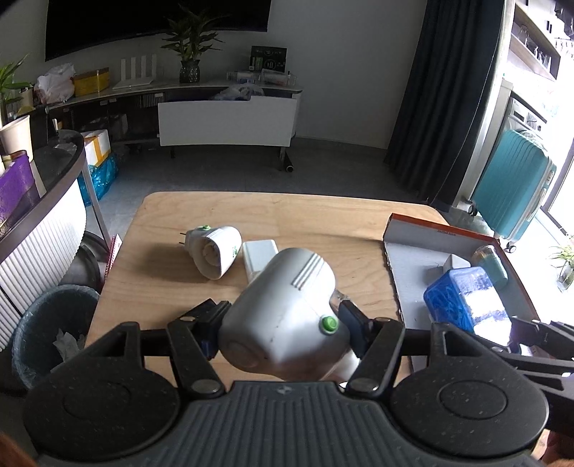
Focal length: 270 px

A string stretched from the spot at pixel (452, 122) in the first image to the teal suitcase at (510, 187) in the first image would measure 47 centimeters.
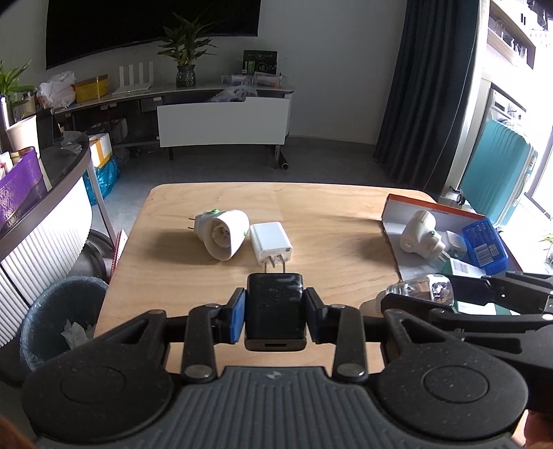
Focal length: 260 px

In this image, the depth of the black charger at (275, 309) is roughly 14 centimeters.
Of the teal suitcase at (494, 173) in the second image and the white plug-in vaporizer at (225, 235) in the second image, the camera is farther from the teal suitcase.
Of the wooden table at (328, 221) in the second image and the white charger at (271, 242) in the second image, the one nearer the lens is the white charger.
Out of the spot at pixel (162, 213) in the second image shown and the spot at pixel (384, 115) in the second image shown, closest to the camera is the spot at pixel (162, 213) in the second image shown.
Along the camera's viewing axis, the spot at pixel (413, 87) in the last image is 111 centimeters out.
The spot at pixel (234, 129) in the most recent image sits 108 centimeters from the camera.
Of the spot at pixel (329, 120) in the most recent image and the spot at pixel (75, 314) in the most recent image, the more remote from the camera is the spot at pixel (329, 120) in the most recent image.
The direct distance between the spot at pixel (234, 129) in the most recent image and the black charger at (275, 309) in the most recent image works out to 110 centimeters.
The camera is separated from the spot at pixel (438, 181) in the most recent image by 118 centimeters.
